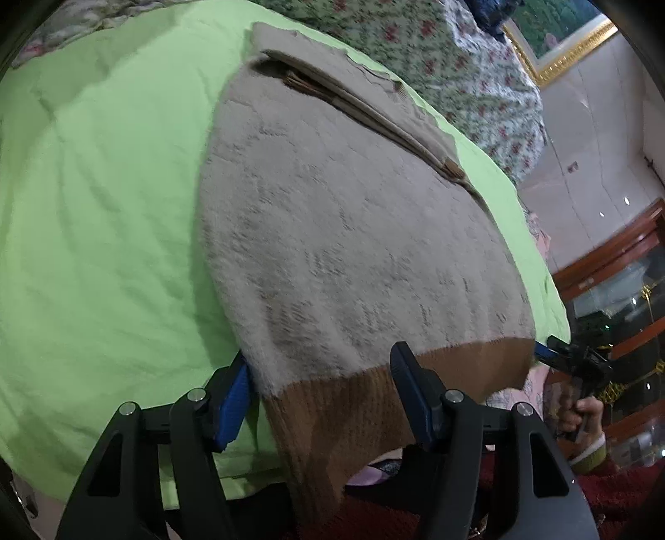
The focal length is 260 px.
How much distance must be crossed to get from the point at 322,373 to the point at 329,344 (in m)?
0.015

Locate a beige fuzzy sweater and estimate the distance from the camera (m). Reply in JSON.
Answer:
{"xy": [353, 233], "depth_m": 0.173}

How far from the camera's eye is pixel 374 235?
187 millimetres

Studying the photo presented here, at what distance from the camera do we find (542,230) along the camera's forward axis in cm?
150.5

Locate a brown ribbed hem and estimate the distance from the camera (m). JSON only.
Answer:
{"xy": [353, 398], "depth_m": 0.124}

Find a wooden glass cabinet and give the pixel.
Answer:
(623,282)

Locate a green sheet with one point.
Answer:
(104,208)

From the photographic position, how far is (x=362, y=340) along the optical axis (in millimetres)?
142

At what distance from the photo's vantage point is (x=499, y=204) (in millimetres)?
570

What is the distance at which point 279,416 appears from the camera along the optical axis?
0.335 feet

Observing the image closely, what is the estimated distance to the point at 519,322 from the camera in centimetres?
28.6

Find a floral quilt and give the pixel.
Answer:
(437, 53)

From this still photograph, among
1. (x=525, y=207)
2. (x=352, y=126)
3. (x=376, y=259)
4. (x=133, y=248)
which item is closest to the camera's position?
(x=133, y=248)

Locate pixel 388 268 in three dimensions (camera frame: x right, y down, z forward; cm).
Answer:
(4.5, -0.7, 18.2)

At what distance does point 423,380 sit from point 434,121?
0.574 meters

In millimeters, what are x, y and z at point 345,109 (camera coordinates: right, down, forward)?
(22, -207, 264)

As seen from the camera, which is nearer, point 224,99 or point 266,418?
point 266,418

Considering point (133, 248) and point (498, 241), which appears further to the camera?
point (498, 241)

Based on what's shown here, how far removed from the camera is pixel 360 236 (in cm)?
17.7

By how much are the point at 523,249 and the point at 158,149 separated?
79.0cm

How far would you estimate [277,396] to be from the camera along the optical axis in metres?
0.105

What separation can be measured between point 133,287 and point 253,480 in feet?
0.361
